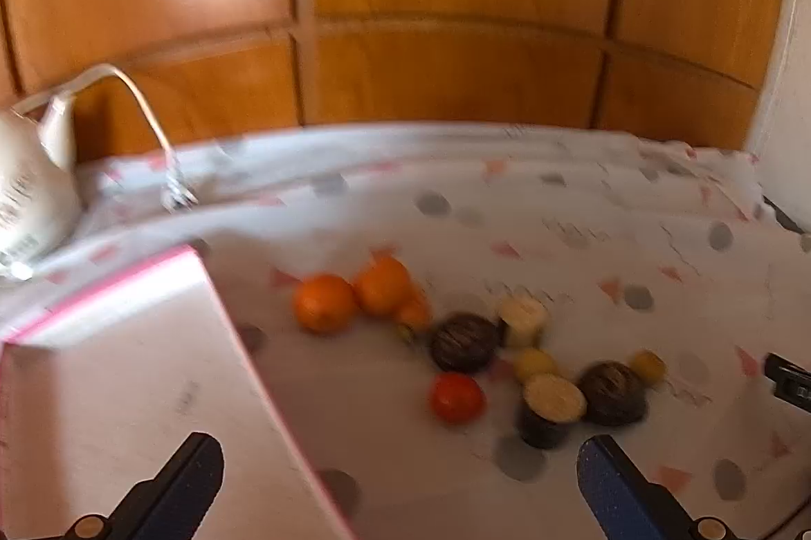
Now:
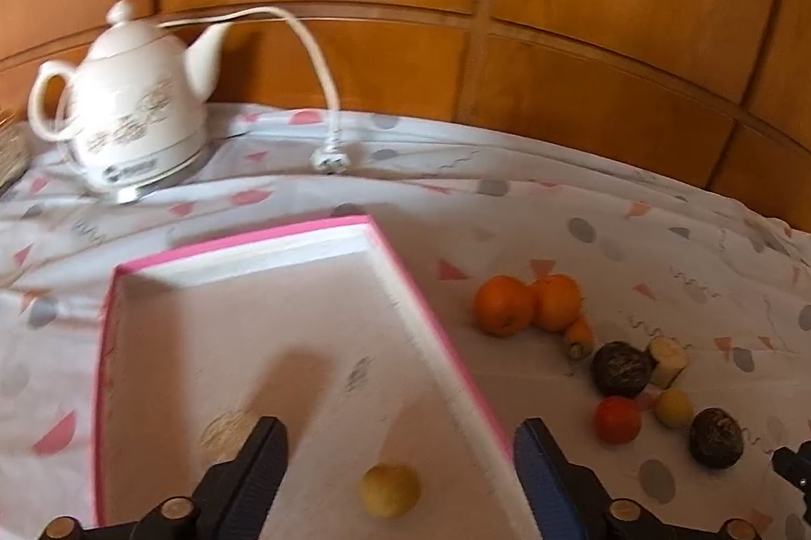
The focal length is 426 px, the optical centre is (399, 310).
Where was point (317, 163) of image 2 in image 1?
[167, 204]
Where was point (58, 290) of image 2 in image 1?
out of view
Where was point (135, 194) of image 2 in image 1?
[31, 270]
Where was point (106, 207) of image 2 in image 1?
[4, 288]
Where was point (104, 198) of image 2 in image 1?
[5, 280]
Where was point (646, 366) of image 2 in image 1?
[489, 334]
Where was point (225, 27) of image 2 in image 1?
[68, 100]
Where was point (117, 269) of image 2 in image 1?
[5, 344]
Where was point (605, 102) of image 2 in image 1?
[451, 68]
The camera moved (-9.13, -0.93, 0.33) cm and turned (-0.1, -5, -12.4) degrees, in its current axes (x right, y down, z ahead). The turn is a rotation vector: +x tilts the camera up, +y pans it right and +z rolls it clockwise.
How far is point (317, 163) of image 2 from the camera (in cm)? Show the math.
Same point in image 1: (167, 204)
Lens distortion: too large to triangulate
Estimated depth ~ 38.2 cm
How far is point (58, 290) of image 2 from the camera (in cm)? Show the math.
Same point in image 1: out of view, so can't triangulate
Estimated depth ~ 25.9 cm
